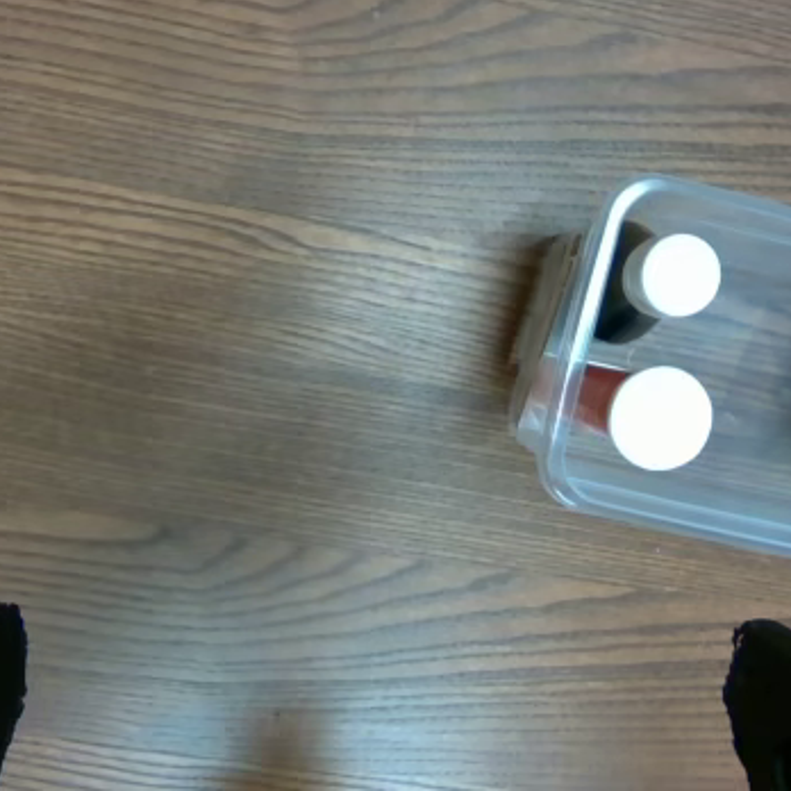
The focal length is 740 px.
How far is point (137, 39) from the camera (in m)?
0.35
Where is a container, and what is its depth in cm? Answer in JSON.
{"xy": [771, 346], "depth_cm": 39.1}
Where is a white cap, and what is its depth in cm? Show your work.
Pixel: (660, 412)
Endpoints: (610, 418), (712, 418)
Span in the image = 712 - 610 = 102 px
True span ≈ 3.4 cm
Distance = focal length × true span / span in the image = 740 × 3.4 / 102 = 24.7 cm
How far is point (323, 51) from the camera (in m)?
0.36
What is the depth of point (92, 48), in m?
0.35
